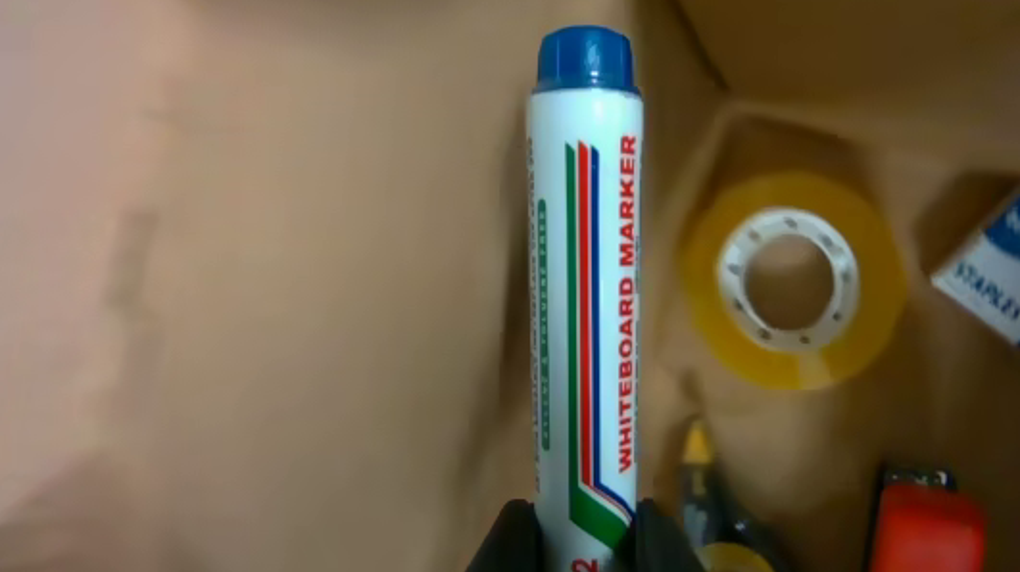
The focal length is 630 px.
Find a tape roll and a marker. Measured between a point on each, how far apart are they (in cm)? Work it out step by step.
Tape roll: at (794, 204), depth ≈ 16.2 cm
Marker: at (584, 106), depth ≈ 7.6 cm
Gap in the image plane ≈ 5.4 cm
Depth gap = 16.2 - 7.6 = 8.6 cm
Distance = √(gap in the image plane² + depth gap²) = √(5.4² + 8.6²) = 10.2 cm
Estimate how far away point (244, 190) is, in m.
0.143
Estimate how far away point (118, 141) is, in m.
0.157
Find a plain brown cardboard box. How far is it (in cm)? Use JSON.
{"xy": [256, 450], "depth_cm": 13.7}
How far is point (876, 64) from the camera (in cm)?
11.0
